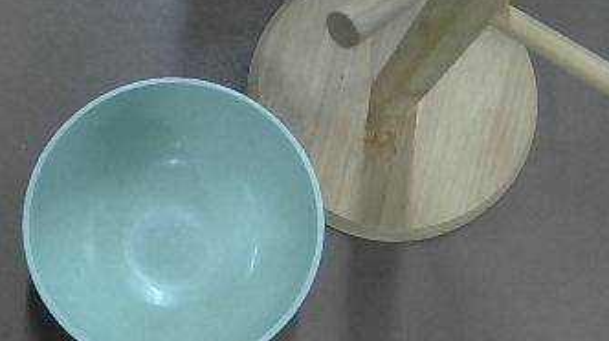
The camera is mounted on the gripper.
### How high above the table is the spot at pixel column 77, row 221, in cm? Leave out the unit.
2.7

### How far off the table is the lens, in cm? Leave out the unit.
42.9

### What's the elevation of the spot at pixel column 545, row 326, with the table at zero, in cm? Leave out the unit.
0.0

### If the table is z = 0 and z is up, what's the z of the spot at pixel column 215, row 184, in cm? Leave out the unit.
1.8

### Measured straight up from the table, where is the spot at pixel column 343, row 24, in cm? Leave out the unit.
24.9

